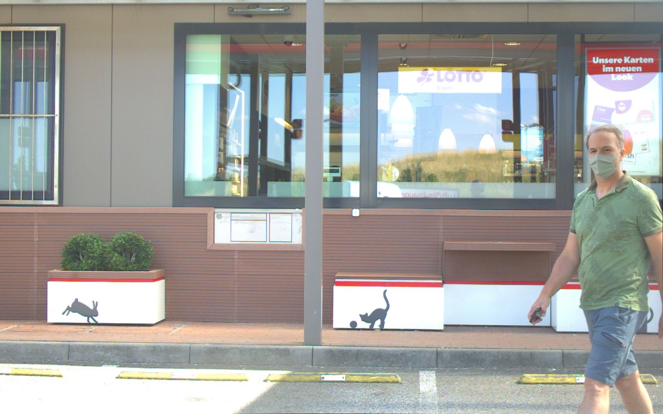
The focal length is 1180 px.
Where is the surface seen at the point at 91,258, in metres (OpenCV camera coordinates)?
(-2.24, 0.53, 11.17)

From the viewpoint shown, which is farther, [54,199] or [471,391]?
[54,199]

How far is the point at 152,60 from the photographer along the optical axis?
11.4 meters

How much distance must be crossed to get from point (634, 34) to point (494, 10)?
1332 mm

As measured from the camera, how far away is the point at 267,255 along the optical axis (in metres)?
11.3

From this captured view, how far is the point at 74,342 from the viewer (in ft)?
32.5

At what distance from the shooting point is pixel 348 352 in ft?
31.4

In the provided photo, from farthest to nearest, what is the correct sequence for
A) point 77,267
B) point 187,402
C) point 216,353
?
point 77,267 > point 216,353 > point 187,402

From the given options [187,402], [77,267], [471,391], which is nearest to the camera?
[187,402]

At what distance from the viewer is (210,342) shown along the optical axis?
9952mm

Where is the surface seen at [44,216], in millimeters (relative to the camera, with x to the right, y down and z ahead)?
(-2762, 130, 11469)

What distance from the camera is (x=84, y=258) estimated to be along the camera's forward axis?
11.2 m

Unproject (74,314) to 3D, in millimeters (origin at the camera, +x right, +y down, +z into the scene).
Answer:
(-2350, 1026, 10899)

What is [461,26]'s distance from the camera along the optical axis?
1118 cm

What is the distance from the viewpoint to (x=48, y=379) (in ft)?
29.3

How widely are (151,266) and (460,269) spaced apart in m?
2.89

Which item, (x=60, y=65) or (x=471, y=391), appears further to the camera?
(x=60, y=65)

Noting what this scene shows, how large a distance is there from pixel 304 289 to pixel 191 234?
121 cm

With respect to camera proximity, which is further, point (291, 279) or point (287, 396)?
point (291, 279)

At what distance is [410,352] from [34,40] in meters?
4.88

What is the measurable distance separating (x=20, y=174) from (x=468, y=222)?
4.36 m

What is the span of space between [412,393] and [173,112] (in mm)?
4239

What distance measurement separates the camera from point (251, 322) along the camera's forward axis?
11.3 metres
